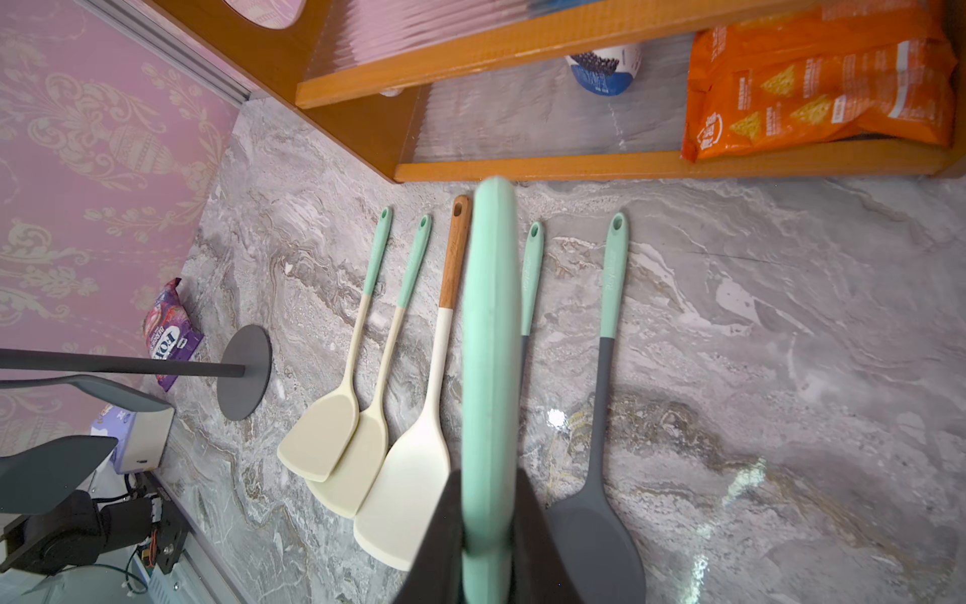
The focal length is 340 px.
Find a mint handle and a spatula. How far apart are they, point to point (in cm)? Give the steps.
Mint handle: at (615, 252), depth ≈ 29.8 cm
Spatula: at (313, 443), depth ≈ 39.1 cm
Difference across the image ≈ 36.8 cm
Depth difference = 39.1 - 29.8 = 9.3 cm
Straight-line distance = √(difference across the image² + depth difference²) = √(36.8² + 9.3²) = 38.0 cm
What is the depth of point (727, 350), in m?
0.256
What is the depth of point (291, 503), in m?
0.435
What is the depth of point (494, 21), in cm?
22.2
